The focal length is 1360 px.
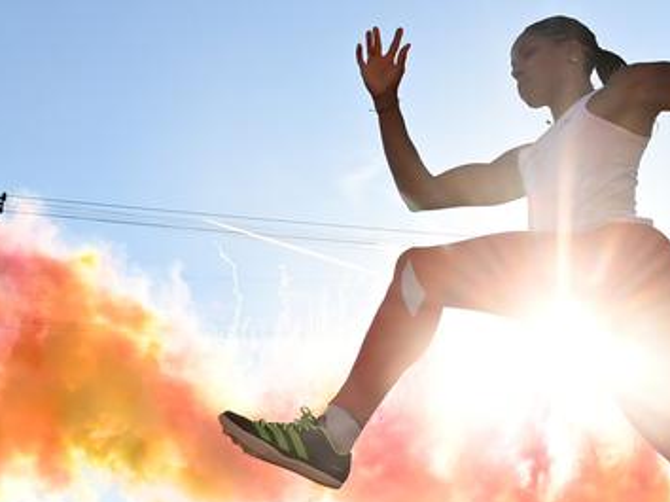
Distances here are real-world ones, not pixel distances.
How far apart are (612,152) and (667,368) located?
66cm

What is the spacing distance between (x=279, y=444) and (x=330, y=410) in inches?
7.1

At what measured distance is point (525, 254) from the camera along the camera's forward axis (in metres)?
3.67

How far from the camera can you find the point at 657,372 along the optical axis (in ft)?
11.7

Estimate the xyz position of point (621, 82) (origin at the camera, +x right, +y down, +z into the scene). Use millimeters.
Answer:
(816, -479, 3858)

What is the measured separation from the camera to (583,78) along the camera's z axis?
414 cm

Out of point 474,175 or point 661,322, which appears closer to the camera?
point 661,322

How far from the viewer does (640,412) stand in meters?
3.60

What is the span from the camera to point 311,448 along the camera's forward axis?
3757mm

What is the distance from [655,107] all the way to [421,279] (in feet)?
2.70

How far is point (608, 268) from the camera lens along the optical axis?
363cm

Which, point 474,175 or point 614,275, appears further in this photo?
point 474,175

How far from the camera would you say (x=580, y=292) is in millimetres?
3653

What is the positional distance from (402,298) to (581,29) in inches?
42.1

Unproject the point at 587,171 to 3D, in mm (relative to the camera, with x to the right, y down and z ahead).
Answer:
(717, -226, 3854)

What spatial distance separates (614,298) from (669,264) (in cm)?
18

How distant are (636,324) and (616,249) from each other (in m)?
0.21

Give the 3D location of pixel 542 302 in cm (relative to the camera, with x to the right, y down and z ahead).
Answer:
(55, 14, 364)

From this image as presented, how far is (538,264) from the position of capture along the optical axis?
3.66 meters

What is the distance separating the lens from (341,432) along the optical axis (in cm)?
379
